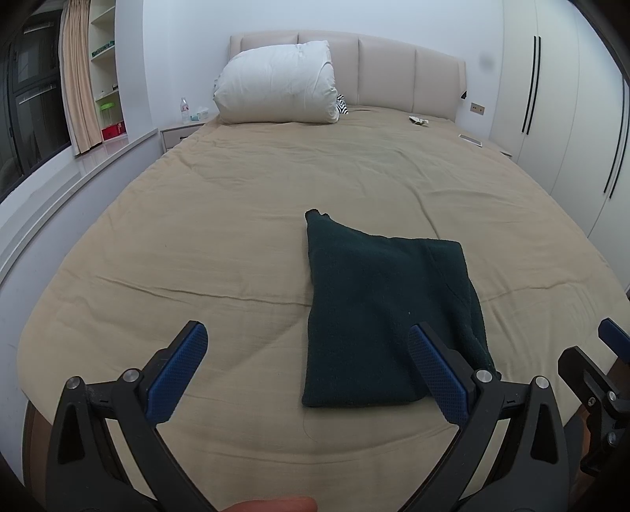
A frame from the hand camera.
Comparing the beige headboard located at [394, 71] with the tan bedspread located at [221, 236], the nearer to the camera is the tan bedspread.
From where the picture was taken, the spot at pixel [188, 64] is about 131.0 cm away.
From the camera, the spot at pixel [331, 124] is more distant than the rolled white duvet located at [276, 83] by 17.8 cm.
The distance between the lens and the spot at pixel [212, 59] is 132.4 cm.
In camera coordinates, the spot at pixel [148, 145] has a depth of 146.7 cm.
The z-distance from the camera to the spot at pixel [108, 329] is 26.0 cm.
